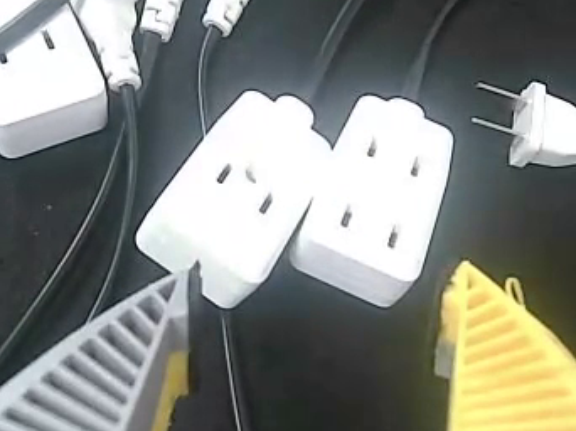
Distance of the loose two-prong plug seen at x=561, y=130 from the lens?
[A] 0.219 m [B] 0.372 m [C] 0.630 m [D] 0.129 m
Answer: [A] 0.219 m
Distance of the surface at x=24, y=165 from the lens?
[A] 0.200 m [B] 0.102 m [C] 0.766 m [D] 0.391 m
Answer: [A] 0.200 m
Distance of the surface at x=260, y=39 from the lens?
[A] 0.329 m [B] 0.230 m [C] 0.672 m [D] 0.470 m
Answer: [B] 0.230 m
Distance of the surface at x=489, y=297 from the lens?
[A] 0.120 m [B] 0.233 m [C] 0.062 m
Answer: [A] 0.120 m
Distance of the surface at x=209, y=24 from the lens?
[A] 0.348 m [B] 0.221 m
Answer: [B] 0.221 m
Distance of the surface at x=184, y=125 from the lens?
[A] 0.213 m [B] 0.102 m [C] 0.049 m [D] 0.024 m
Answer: [A] 0.213 m
